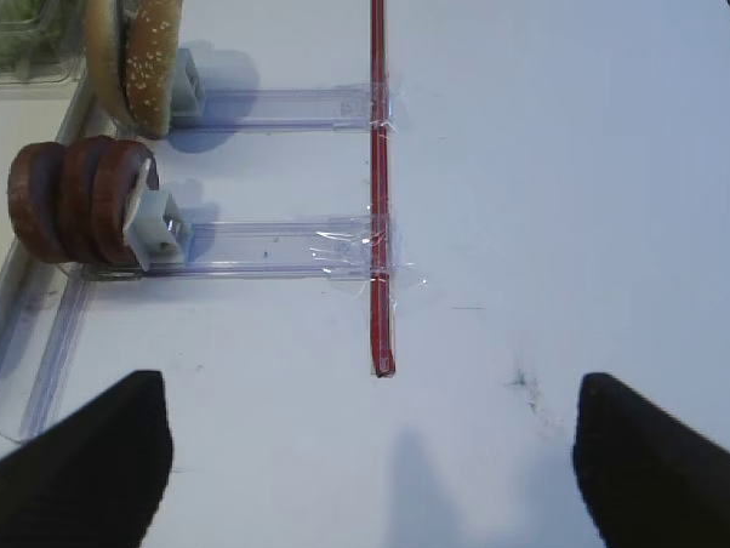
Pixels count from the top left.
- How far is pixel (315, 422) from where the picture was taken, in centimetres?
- 28.6 cm
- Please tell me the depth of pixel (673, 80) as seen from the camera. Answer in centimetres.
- 40.5 cm
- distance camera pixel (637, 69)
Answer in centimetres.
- 41.2 cm
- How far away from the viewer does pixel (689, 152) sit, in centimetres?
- 37.0 cm
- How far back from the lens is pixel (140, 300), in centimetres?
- 32.5 cm
